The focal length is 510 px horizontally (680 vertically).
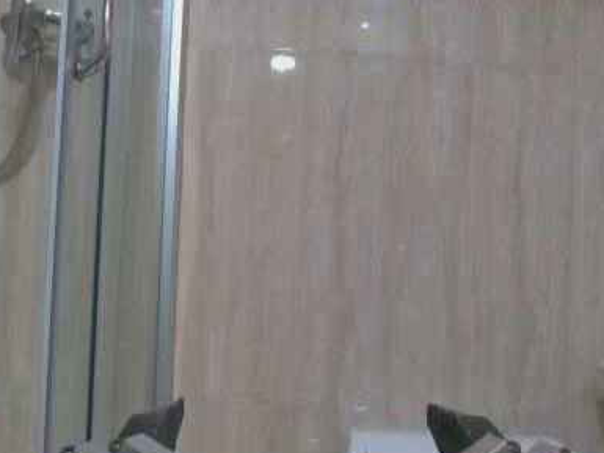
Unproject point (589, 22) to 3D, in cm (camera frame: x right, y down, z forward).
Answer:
(65.3, -34.6, 117.5)

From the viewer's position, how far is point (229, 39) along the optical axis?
114.7 centimetres

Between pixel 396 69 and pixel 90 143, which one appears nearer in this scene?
pixel 90 143

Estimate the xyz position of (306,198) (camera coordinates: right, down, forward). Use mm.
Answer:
(12, -43, 1115)

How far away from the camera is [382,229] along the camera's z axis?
1.110 m

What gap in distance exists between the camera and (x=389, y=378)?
1.071 meters

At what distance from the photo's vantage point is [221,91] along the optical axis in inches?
44.76

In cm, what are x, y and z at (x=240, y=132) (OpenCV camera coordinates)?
(-13.4, -15.4, 112.8)

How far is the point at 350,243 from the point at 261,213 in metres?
0.201

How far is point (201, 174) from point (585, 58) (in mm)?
886

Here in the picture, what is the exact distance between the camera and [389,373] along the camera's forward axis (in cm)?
107.2

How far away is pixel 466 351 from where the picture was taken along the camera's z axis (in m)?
1.082

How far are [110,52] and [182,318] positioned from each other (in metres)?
0.496

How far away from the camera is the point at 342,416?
106.0 cm

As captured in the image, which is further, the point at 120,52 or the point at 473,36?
the point at 473,36

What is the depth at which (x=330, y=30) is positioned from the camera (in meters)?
1.157

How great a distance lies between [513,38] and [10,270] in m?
1.162

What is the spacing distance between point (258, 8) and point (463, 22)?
46.5 cm

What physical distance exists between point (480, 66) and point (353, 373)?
1.944 feet

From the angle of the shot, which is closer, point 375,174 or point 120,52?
point 120,52

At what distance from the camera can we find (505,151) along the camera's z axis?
114.0 centimetres
